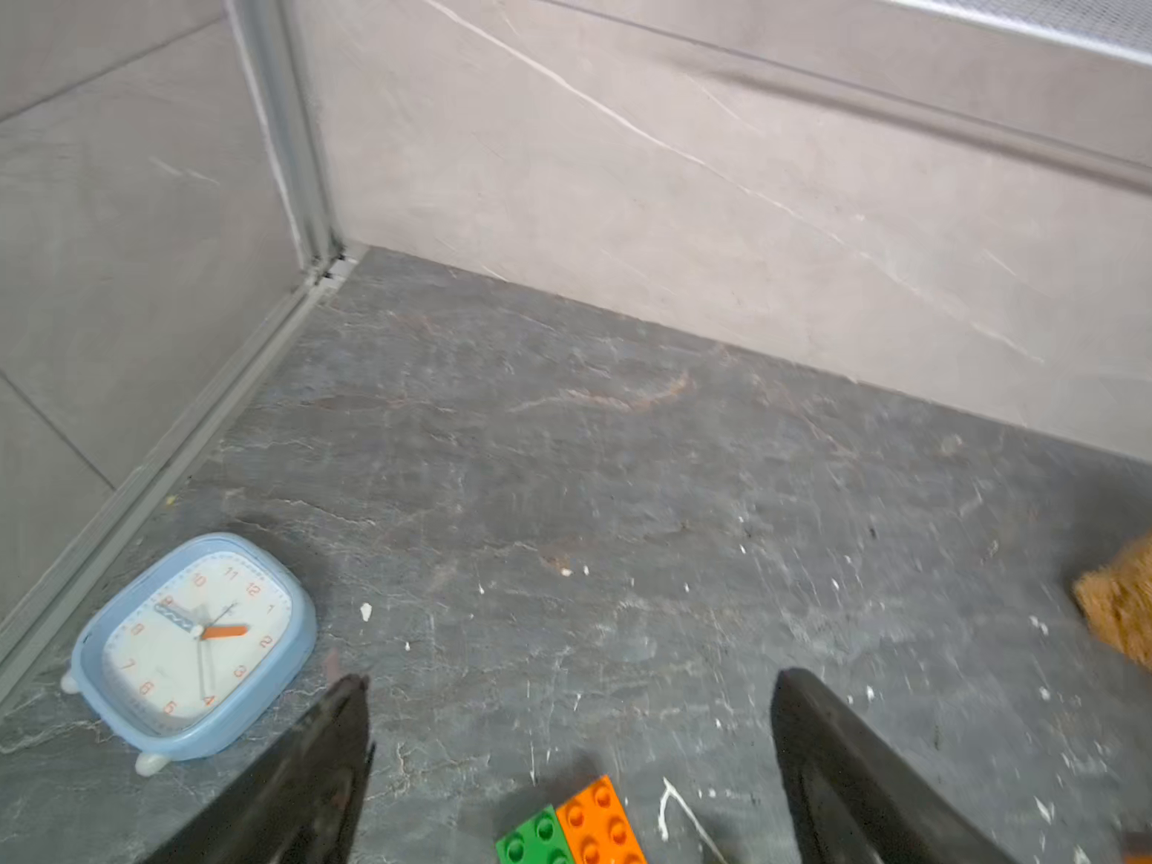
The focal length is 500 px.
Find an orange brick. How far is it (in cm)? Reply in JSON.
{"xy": [617, 861], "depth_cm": 24.6}
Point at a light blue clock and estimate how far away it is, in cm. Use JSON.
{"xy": [197, 644], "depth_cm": 26.4}
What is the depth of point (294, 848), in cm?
8.0
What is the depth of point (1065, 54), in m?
0.331
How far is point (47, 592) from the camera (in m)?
0.297
